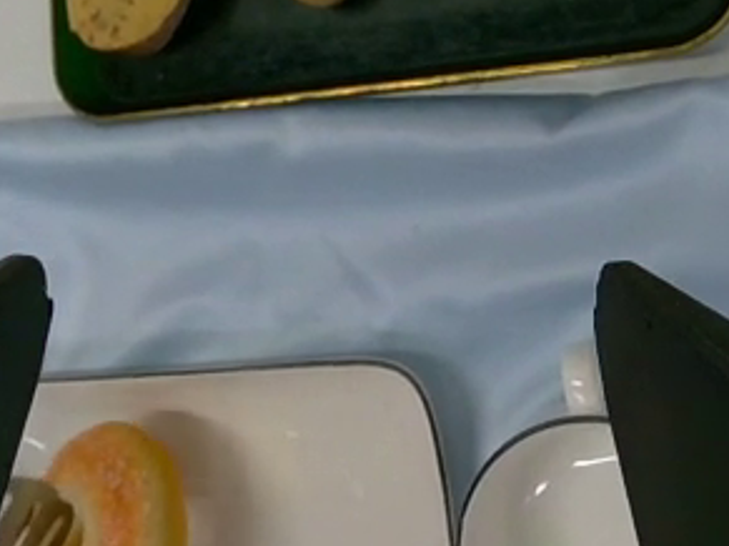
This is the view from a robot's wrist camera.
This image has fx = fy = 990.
<question>I need to know if the bread @ x=106, y=542 is closer than 20 cm to the camera. Return JSON.</question>
<answer>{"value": false}</answer>
<question>How far is point x=289, y=249 from me, looking through this camera in centimeters? Return JSON.</question>
<answer>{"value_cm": 43.3}</answer>
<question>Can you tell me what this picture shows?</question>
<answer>Two dark gripper fingers reach in over a table setting with a cloth, a white plate holding a bread-like piece of food and a fork, part of a white cup or bowl, and a dark green tray with more food on it.</answer>
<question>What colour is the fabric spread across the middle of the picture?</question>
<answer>Light blue</answer>
<question>Is it point x=326, y=422 or point x=612, y=447 that's closer to the camera? Return JSON.</question>
<answer>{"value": "point x=612, y=447"}</answer>
<question>Tell me the distance from the camera to point x=610, y=469. Report lengths in centimeters. Return JSON.</question>
<answer>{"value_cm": 36.3}</answer>
